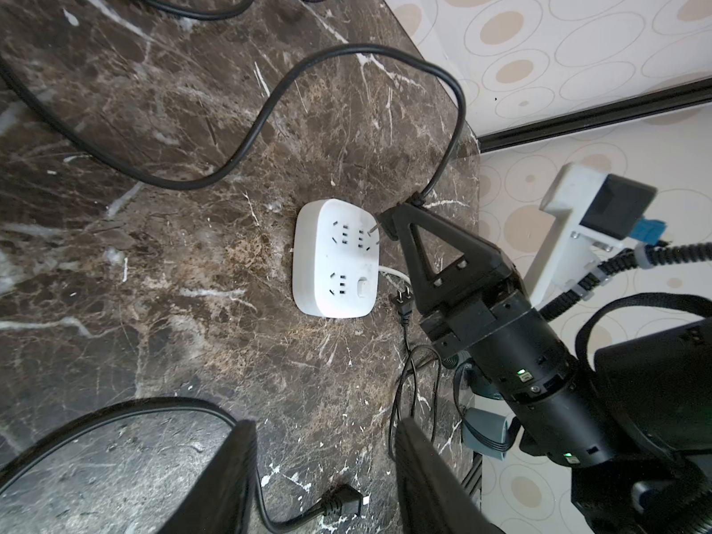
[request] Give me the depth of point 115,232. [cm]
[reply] roughly 14.8 centimetres
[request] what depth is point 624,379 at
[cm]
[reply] roughly 19.2 centimetres
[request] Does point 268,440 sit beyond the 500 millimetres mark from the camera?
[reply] no
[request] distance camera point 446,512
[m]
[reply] roughly 0.063 metres
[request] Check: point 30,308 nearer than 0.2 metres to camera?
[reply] yes
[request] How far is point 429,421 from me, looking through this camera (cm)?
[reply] roughly 49.9 centimetres
